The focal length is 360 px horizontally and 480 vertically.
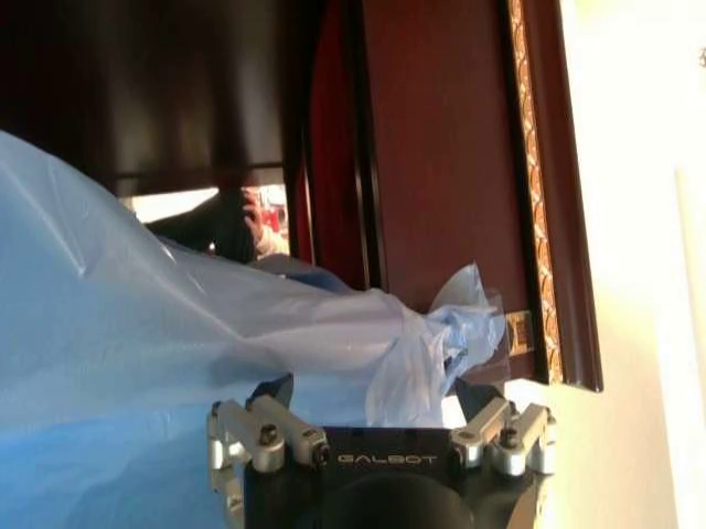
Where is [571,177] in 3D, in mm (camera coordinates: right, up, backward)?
(176, 56, -295)

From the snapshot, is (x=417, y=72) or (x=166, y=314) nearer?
(x=166, y=314)

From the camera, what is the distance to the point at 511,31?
1.006 feet

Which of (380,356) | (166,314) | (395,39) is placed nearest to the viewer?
(166,314)

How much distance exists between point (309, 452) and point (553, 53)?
1.040ft

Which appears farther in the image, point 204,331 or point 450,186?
point 450,186

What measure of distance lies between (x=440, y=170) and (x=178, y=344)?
0.219m

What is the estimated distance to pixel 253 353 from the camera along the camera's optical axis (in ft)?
0.648

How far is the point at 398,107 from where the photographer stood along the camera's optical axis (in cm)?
29.9

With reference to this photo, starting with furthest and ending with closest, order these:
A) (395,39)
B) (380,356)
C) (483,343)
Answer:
(395,39) > (483,343) > (380,356)

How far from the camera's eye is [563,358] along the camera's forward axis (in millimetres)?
287

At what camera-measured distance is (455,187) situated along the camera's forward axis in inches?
11.86

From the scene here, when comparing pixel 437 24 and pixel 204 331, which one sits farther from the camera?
pixel 437 24

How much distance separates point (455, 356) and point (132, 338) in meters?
0.202

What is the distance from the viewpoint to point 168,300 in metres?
0.191

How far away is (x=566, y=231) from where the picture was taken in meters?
0.291

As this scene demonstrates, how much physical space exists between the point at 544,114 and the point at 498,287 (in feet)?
0.379

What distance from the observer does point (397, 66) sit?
0.984ft

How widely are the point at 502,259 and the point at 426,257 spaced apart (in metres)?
0.068

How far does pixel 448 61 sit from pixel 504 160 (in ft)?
0.264

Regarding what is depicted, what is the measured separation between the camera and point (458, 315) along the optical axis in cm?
25.1

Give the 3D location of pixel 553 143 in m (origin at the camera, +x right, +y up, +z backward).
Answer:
(0.162, 0.077, -0.296)

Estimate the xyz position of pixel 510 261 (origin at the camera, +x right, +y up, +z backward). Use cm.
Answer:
(12.8, 0.4, -30.3)
